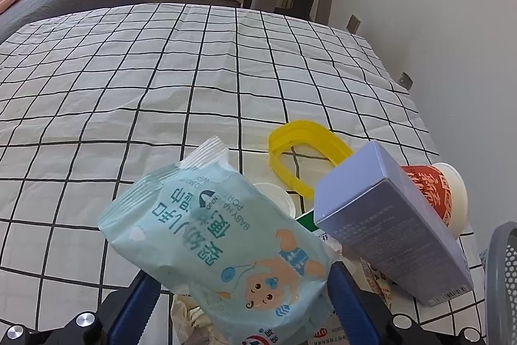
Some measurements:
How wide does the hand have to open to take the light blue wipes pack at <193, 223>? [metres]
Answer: 0.047 metres or so.
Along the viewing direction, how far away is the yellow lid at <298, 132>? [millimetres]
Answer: The yellow lid at <298, 132> sits about 226 millimetres away.
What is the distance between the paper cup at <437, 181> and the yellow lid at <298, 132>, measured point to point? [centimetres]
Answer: I get 12.6 centimetres.
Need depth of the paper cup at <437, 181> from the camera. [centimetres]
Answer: Looks like 15.6 centimetres.
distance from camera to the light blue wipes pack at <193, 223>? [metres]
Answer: 0.093 metres from the camera.
